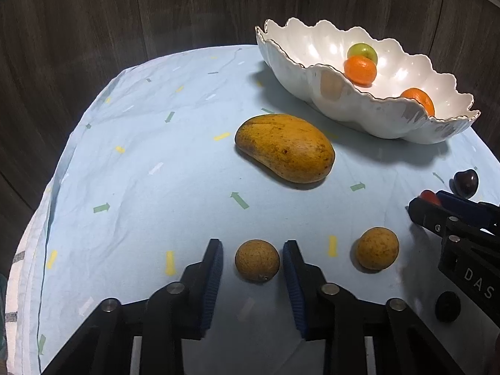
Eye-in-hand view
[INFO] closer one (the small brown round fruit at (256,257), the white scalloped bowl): small brown round fruit
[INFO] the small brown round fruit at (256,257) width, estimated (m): 0.022
